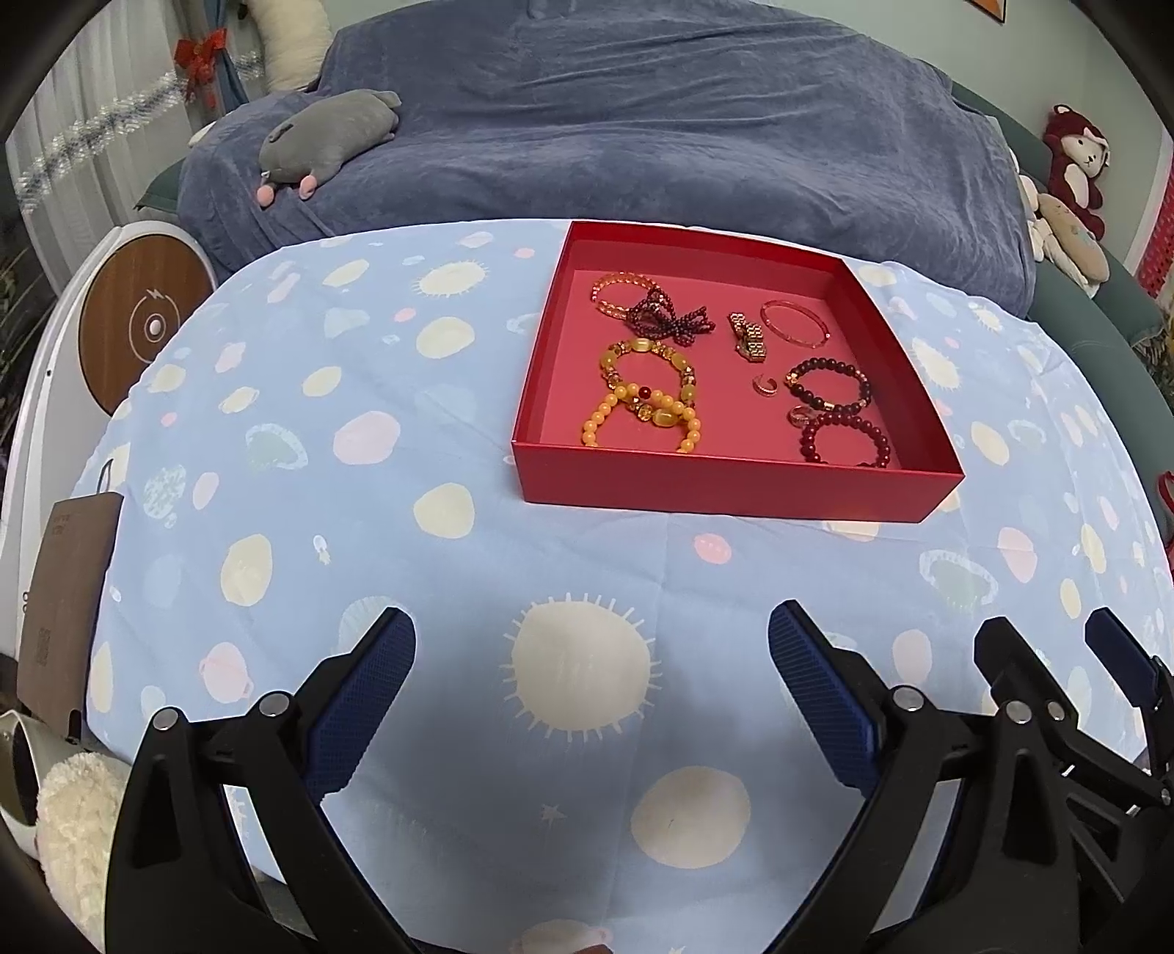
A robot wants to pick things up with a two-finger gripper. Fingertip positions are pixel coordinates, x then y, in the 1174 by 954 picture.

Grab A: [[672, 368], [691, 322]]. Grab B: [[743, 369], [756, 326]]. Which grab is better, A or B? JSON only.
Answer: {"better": "B", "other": "misses"}

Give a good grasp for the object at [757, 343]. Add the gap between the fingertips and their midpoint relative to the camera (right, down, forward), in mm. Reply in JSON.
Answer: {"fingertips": [[730, 342], [771, 346]], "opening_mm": 33, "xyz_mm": [118, -97, 304]}

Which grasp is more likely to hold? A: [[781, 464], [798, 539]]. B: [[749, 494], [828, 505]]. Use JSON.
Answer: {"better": "A", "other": "too_narrow"}

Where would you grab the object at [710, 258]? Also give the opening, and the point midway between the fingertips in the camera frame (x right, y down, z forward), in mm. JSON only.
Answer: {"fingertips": [[517, 321], [592, 327]], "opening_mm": 51, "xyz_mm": [-23, -103, 291]}

